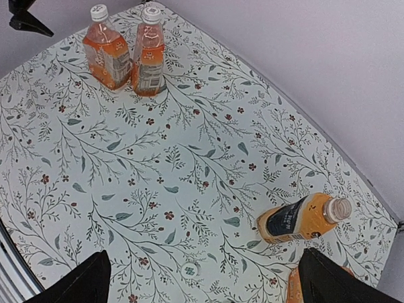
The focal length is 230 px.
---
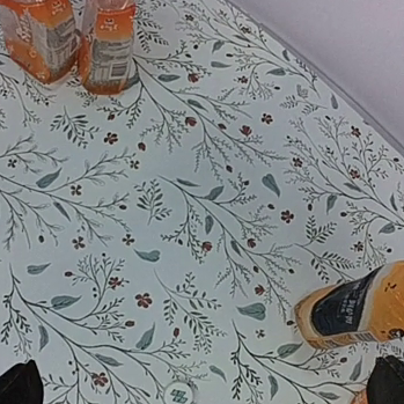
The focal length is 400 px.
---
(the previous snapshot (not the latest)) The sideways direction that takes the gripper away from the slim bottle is left.
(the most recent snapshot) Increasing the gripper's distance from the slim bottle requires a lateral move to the left.
